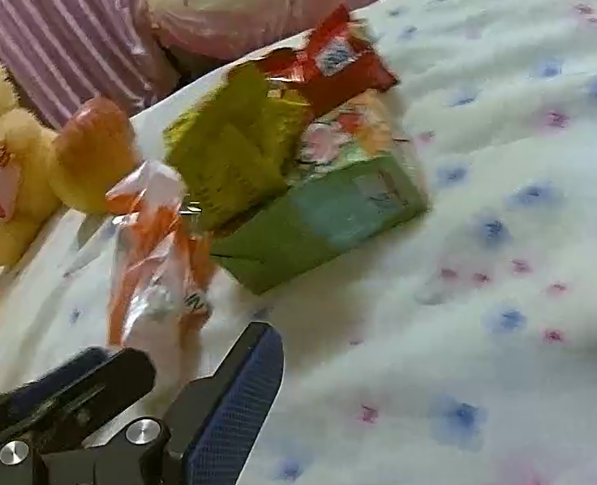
(1) Is there a carton in this image?
Solution: yes
(2) Pick the nearer of the spot at pixel 461,194 and the spot at pixel 413,152.
Solution: the spot at pixel 461,194
(3) please estimate depth for the spot at pixel 216,410
(in centimeters)
Solution: approx. 8.9 cm
